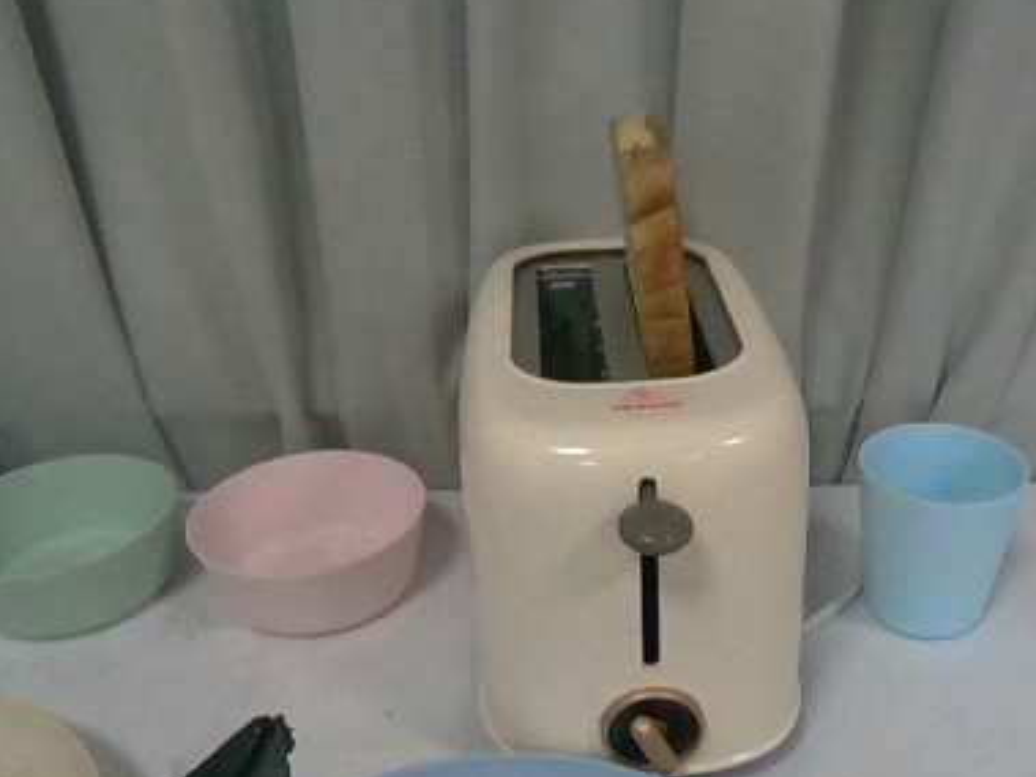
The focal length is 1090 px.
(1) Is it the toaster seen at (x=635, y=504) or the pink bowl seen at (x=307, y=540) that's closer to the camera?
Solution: toaster
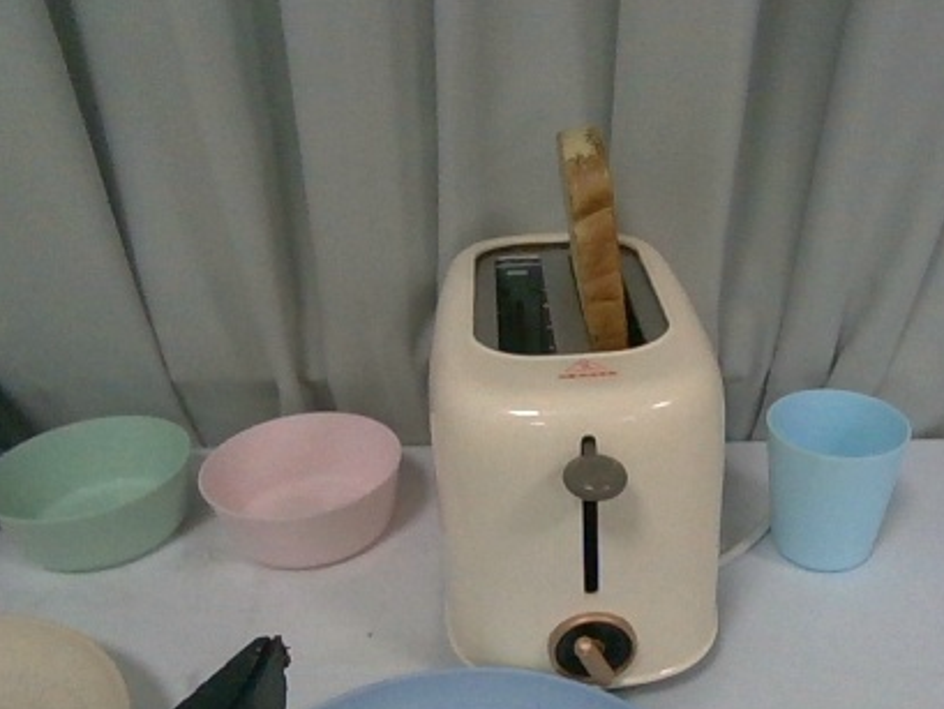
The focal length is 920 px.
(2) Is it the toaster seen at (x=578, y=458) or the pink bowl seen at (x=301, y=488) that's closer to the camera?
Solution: toaster
